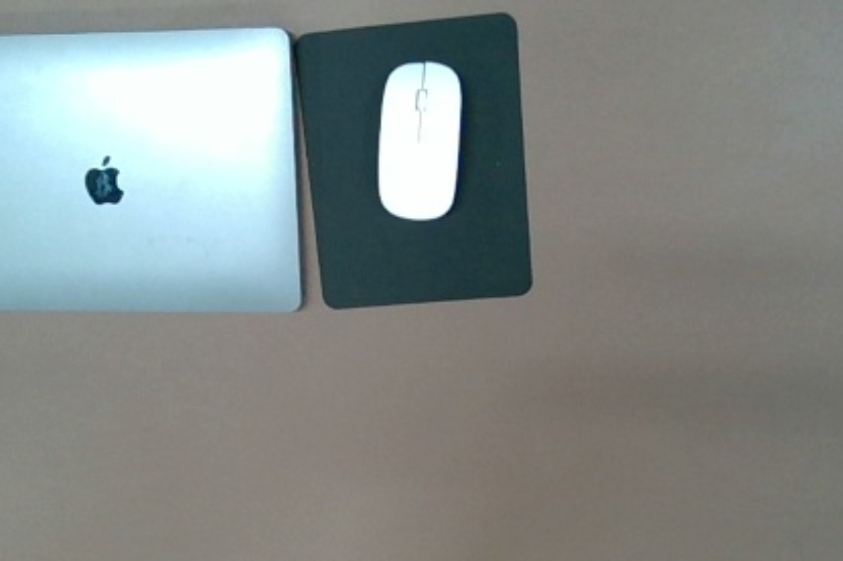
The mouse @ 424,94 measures 0.060 meters across.
